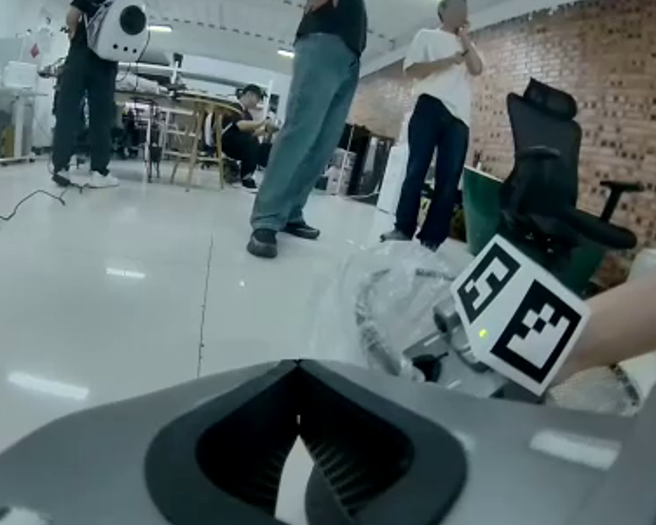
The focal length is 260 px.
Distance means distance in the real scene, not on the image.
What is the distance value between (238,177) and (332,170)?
7.414 feet

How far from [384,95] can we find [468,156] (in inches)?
91.41

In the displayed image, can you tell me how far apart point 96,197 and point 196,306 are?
124.9 cm

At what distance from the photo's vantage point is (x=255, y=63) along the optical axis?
14.716 ft

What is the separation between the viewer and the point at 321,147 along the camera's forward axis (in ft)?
3.807

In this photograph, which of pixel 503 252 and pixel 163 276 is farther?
pixel 163 276

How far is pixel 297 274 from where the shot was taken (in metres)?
0.883

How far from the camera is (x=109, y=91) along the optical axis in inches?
50.60

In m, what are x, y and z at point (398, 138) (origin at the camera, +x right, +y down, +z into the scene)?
(1.097, -1.852, 3.685)

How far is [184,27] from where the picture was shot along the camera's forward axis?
3.590 meters

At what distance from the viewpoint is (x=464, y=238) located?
2.547 m

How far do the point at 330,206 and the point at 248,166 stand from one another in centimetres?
99.0

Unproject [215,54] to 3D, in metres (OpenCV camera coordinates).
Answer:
(-2.338, -4.431, 4.314)

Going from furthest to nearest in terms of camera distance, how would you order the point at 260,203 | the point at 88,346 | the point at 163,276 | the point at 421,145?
the point at 421,145, the point at 260,203, the point at 163,276, the point at 88,346

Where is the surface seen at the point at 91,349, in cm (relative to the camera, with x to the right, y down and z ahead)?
(-40.3, 16.3, 34.8)

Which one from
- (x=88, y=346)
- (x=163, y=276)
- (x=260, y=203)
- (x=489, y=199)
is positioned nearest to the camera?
(x=88, y=346)

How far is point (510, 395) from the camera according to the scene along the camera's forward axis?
14.7cm

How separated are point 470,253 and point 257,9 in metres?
4.859

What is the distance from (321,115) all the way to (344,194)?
137.26 inches

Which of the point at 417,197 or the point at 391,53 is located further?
the point at 391,53

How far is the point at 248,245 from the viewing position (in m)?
0.957

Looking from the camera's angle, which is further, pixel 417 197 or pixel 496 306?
pixel 417 197

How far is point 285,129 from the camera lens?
93.6 centimetres
